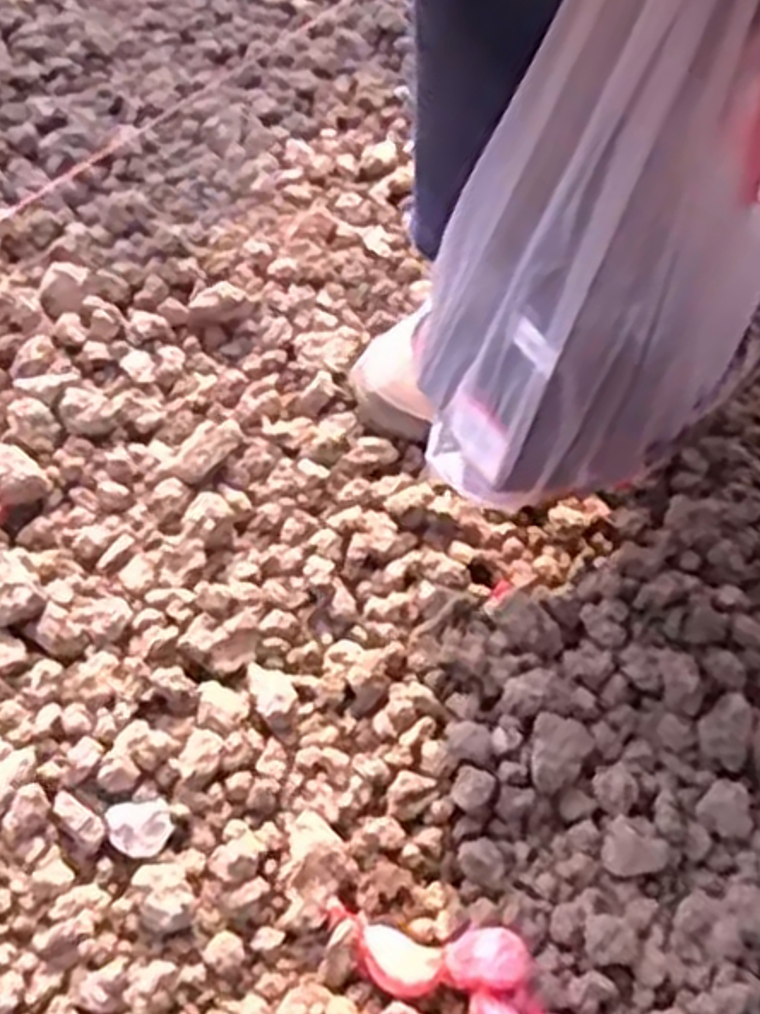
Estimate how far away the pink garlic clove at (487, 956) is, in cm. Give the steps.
Opposite edges: (443, 960), (531, 960)
True size ≈ 3.0 cm
Size in pixels = 531 − 443 = 88 px
Focal length ≈ 1160 px
Distance = focal length × true size / size in pixels = 1160 × 3.0 / 88 = 39.5 cm
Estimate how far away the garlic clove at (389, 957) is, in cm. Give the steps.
Opposite edges: (333, 936), (441, 985)
True size ≈ 4.1 cm
Size in pixels = √((441 − 333)² + (985 − 936)²) = 119 px
Distance = focal length × true size / size in pixels = 1160 × 4.1 / 119 = 40.0 cm
